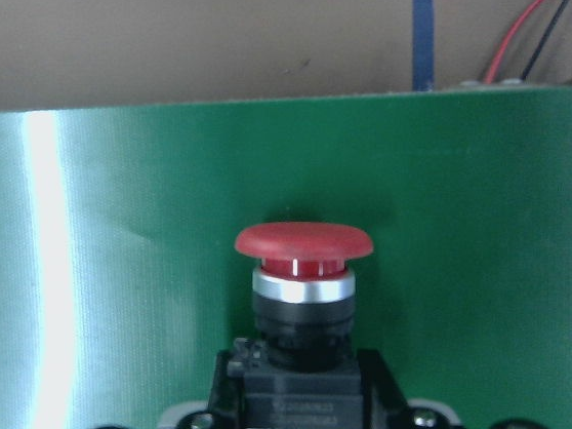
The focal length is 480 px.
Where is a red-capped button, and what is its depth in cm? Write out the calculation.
Location: (294, 250)
Edge pixels: (238, 250), (372, 250)
Size in the image = 372 − 238 = 134 px
Real size ≈ 4.0 cm
Depth = focal length × real size ÷ size in the image = 480 × 4.0 ÷ 134 = 14.3 cm
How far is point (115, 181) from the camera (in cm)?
16.1
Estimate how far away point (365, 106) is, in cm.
15.8
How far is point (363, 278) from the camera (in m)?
0.161
